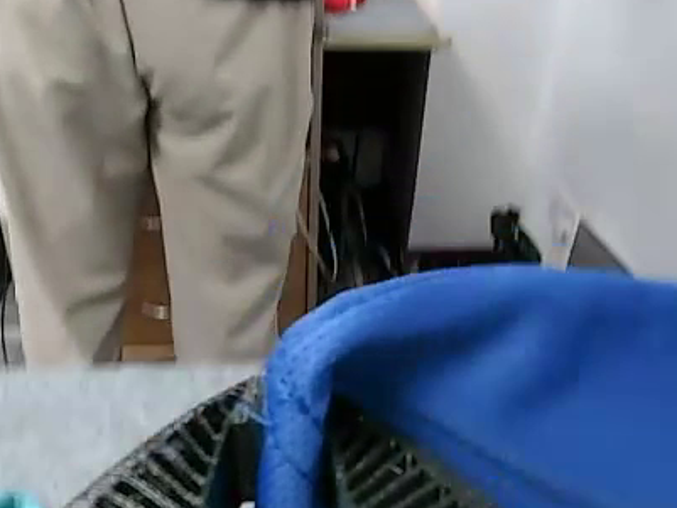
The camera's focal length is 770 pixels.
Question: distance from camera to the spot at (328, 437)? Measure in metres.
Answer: Roughly 0.117 m from the viewpoint.

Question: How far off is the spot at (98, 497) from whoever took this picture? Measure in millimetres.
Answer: Approximately 97 mm.

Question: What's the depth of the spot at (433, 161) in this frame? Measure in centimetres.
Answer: About 145.4 cm from the camera.

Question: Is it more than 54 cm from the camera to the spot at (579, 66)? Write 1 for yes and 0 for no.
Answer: 1

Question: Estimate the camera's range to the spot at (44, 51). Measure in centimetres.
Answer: Maybe 81.7 cm.

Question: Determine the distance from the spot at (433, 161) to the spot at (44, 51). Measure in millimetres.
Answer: Approximately 806 mm.

